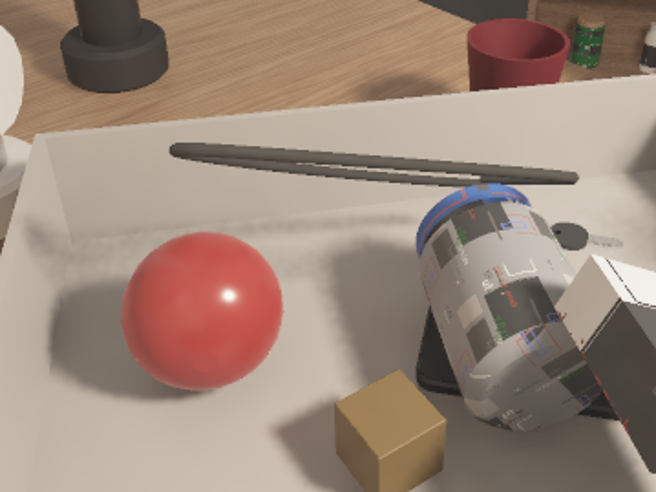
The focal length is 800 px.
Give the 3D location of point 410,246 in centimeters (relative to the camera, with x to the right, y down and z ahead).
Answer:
(5.0, -0.1, 47.8)

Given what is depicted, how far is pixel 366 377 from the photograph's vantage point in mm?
401

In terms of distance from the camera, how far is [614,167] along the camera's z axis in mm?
525

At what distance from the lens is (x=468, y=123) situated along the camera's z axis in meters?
0.484

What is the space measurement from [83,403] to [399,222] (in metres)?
0.206

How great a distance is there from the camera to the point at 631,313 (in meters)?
0.285

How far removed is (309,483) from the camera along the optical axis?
35.7cm

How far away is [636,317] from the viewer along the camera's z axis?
0.284m

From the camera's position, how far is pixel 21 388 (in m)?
0.364

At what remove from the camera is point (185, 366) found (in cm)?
36.3

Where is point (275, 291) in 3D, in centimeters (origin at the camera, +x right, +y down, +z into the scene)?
(-2.4, 2.0, 37.7)
